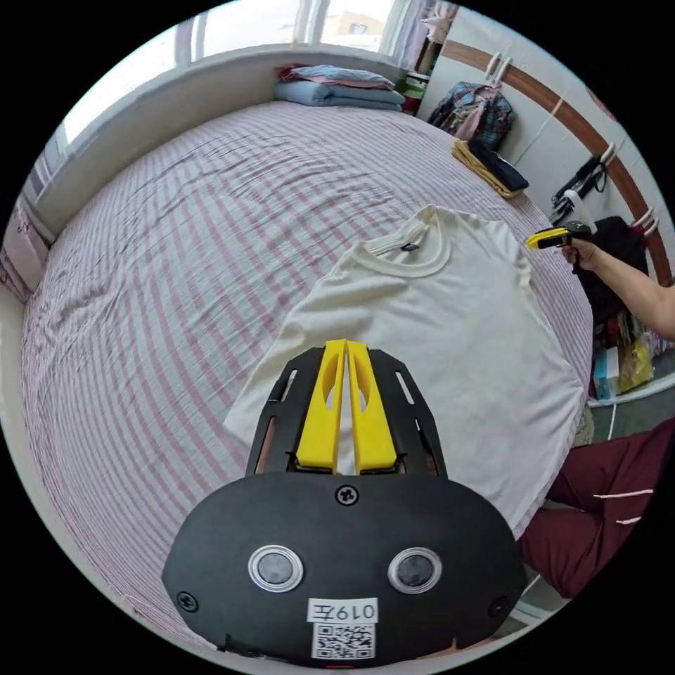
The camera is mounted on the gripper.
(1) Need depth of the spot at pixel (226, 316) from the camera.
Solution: Estimated at 10.9 in.
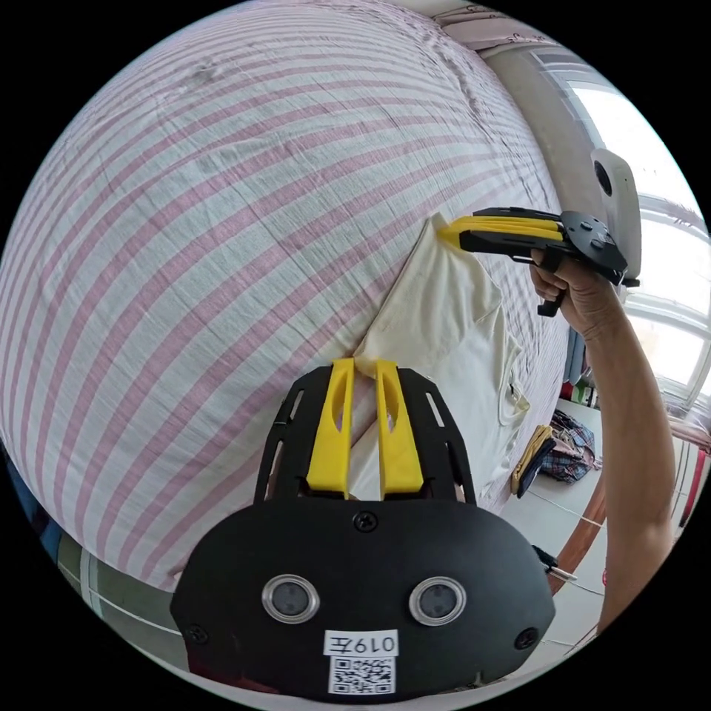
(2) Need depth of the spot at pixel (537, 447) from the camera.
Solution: Estimated at 30.1 in.
